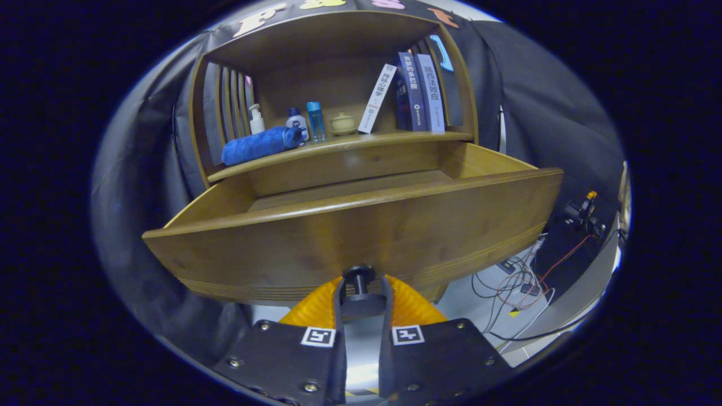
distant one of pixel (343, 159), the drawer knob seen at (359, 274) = pixel (343, 159)
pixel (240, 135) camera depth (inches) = 15.0
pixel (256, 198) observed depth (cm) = 42.5
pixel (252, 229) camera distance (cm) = 11.5
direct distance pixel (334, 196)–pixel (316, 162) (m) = 0.112
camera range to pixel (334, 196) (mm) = 369
